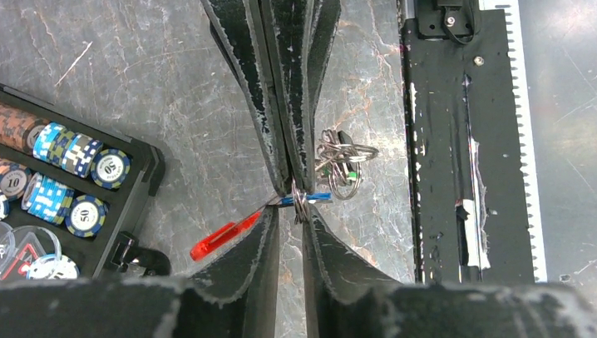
<question>Along the viewing direction, how far away is the surface at (378, 140)?
(1) 20.0 cm (2) 40.1 cm</question>
<answer>(2) 40.1 cm</answer>
<question>Which has the larger depth value, the surface at (434, 51) or the surface at (108, 166)?
(1) the surface at (108, 166) (2) the surface at (434, 51)</question>
<answer>(2) the surface at (434, 51)</answer>
<question>What's the camera's distance to the surface at (145, 33)?
(1) 74.5 cm (2) 42.8 cm</question>
<answer>(2) 42.8 cm</answer>
<question>Find the distance between the surface at (134, 171) and the camera.
(1) 16.3 cm (2) 75.1 cm (3) 35.0 cm (4) 161.2 cm</question>
<answer>(3) 35.0 cm</answer>
<question>Please compute the straight-line distance between the surface at (269, 121) and the surface at (134, 171).
(1) 4.0 cm (2) 29.6 cm (3) 15.2 cm (4) 7.8 cm</question>
<answer>(2) 29.6 cm</answer>
<question>At what distance from the camera does the surface at (269, 121) appear?
(1) 9.8 cm (2) 4.6 cm</question>
<answer>(1) 9.8 cm</answer>
<question>So how far away from us is the surface at (273, 160) in this picture?
(1) 7.3 cm (2) 10.3 cm</question>
<answer>(2) 10.3 cm</answer>
<question>If you stretched a string from the surface at (434, 51) straight to the surface at (108, 166), how long would it be?
(1) 17.9 cm (2) 37.3 cm</question>
<answer>(2) 37.3 cm</answer>
